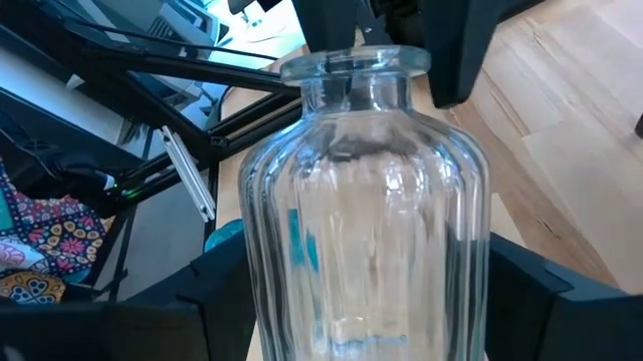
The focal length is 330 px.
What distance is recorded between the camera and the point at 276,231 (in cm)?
7.5

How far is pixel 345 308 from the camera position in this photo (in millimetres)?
74

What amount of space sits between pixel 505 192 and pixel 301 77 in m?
0.298

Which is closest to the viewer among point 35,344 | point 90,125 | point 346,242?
point 35,344

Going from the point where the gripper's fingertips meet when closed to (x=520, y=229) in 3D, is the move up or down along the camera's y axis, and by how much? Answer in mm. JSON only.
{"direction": "down", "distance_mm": 25}

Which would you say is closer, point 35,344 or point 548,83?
point 35,344

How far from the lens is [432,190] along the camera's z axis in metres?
0.070

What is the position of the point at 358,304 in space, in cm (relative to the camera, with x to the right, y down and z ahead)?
(0.7, 2.8, 7.4)

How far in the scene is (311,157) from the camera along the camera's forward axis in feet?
0.239

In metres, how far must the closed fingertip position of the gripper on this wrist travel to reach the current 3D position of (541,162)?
0.284

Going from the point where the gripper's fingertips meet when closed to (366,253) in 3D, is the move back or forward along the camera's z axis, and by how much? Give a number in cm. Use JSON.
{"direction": "back", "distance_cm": 3.8}

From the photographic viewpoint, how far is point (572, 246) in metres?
0.269

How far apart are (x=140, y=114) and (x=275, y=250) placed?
46.5cm

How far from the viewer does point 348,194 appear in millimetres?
70

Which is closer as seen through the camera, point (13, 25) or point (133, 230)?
point (13, 25)

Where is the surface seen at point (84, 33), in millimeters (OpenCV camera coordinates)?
(-271, -165, 358)

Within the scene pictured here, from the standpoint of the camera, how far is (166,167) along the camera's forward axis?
59.8 centimetres

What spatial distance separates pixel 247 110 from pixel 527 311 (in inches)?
21.18

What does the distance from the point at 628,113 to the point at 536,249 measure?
0.510 ft

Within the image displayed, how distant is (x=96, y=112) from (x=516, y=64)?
312.4 cm

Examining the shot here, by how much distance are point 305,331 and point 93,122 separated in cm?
313.5

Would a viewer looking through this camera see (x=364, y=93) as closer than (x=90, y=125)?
Yes

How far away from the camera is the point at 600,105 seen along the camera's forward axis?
311 millimetres

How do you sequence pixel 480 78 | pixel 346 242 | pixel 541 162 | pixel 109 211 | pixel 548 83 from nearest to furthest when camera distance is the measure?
pixel 346 242 → pixel 541 162 → pixel 548 83 → pixel 480 78 → pixel 109 211

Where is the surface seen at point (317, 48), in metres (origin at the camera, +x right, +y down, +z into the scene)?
(-0.002, -0.034, 0.082)

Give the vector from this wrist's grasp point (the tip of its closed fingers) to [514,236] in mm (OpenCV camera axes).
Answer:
(159, 32, 184)

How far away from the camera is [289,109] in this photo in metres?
0.510
